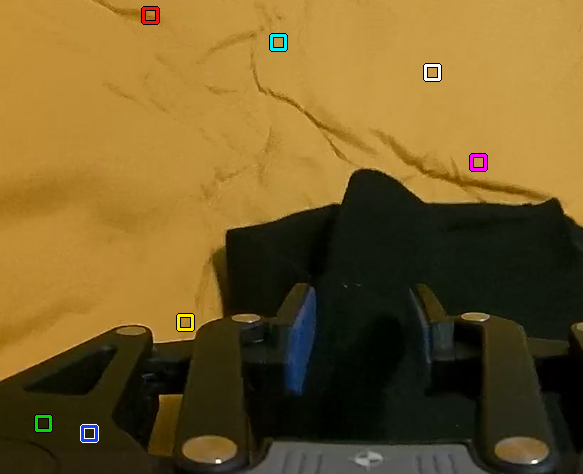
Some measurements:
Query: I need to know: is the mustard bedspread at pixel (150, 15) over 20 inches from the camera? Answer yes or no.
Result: no
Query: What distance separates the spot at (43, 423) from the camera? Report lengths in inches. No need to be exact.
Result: Depth: 3 inches.
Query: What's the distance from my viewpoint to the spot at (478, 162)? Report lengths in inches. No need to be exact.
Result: Its depth is about 13 inches.
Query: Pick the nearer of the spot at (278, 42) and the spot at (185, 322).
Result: The spot at (185, 322).
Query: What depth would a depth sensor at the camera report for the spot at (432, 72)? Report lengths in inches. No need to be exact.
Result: It's roughly 14 inches from the lens.
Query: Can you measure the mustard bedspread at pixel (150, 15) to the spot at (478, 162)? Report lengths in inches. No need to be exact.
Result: Approximately 9 inches.
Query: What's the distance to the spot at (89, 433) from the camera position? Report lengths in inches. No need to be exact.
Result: Looks like 3 inches.
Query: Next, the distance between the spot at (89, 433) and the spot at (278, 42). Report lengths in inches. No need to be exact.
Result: It's about 11 inches.
